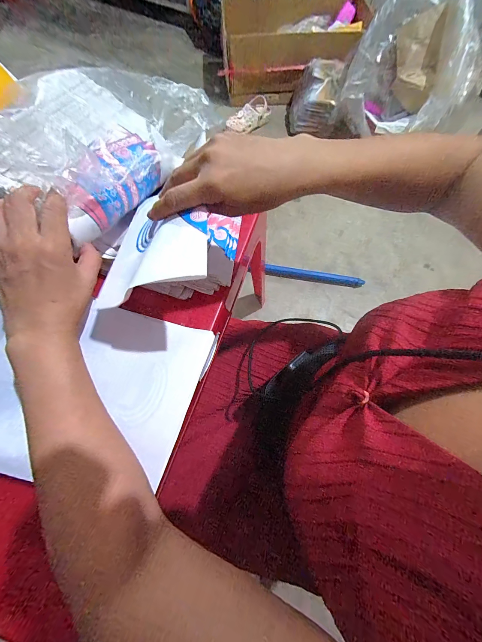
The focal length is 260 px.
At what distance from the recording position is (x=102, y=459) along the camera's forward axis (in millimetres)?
200

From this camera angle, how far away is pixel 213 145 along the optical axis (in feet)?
0.738

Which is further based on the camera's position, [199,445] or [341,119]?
[341,119]

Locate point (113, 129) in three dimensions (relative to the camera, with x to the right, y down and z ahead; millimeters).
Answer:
(-159, -240, 320)

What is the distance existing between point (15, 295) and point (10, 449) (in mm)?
150

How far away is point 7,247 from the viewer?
21.5 cm

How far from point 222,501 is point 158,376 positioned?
23.7cm

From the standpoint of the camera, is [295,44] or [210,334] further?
[295,44]

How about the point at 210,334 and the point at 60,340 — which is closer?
the point at 60,340

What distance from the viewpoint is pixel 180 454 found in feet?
1.368

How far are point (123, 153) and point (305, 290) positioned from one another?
0.737m

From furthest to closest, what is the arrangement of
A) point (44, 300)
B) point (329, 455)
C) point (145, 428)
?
point (145, 428) → point (44, 300) → point (329, 455)

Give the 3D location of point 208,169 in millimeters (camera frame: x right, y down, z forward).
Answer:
(-28, -131, 219)

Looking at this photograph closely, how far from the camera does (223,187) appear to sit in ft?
0.735

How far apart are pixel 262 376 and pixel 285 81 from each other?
1.440 m

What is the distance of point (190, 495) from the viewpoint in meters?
0.376

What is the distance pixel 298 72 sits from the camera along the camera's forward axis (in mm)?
1176

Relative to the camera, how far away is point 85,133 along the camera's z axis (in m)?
0.294

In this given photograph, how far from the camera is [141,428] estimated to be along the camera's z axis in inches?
10.30

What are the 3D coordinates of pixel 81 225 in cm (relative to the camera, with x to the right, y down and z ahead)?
(-17.4, -10.4, 27.8)

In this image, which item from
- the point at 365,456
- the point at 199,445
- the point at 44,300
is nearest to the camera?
the point at 365,456

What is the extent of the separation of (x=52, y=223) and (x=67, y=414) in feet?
0.554

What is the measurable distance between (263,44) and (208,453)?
1632 millimetres
